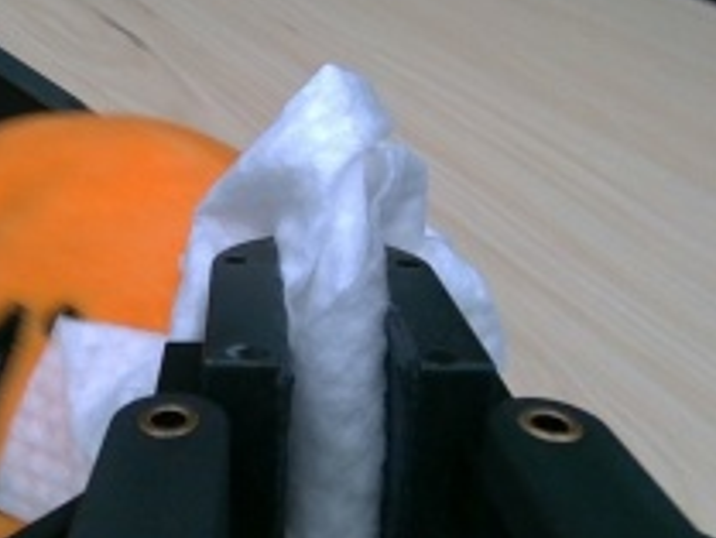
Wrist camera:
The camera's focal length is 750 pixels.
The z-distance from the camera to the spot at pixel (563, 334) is 27.2 cm.
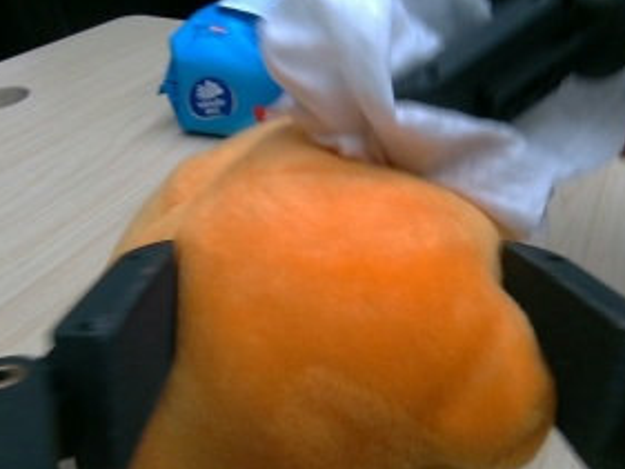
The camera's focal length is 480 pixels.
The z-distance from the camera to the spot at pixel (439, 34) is 9.7 cm.
